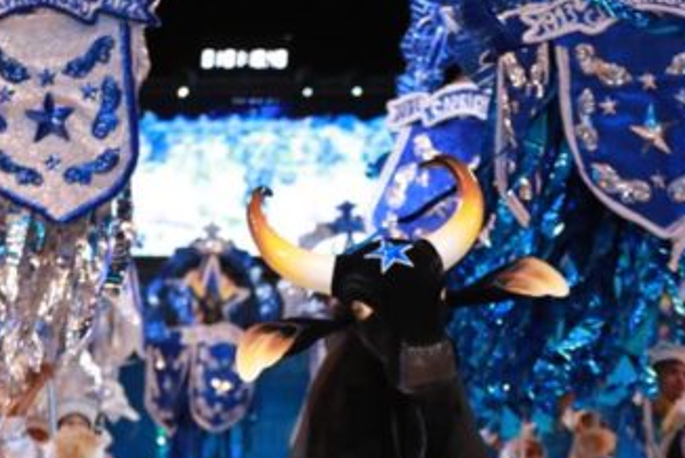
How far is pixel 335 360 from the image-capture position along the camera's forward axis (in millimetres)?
8015

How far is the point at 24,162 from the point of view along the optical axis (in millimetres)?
10230

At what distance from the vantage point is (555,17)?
10743 millimetres

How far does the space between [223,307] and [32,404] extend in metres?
11.7

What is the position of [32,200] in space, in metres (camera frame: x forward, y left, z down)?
(10.20, 1.47, -0.13)

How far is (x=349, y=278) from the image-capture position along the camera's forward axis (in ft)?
26.0

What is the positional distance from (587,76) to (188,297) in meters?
12.5

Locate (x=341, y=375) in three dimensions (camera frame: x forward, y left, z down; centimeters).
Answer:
(796, 0, 54)

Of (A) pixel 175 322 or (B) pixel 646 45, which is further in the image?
(A) pixel 175 322

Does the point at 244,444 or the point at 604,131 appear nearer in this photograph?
the point at 604,131

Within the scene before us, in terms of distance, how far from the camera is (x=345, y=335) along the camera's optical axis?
8.06 meters

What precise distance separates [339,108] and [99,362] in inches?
892

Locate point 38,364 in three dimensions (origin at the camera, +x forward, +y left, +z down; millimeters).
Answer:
(10707, 1515, 677)

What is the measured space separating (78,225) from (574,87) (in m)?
2.55

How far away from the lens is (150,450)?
33.9 m

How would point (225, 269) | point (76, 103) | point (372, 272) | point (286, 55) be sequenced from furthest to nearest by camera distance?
point (286, 55)
point (225, 269)
point (76, 103)
point (372, 272)

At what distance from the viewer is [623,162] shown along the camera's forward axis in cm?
1058

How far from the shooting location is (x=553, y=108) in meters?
10.9

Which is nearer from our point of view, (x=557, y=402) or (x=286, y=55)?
(x=557, y=402)

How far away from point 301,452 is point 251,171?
89.7 feet

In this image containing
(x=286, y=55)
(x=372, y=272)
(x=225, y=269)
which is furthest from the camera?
(x=286, y=55)

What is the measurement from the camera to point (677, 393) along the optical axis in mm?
10895

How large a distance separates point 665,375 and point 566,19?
6.13ft
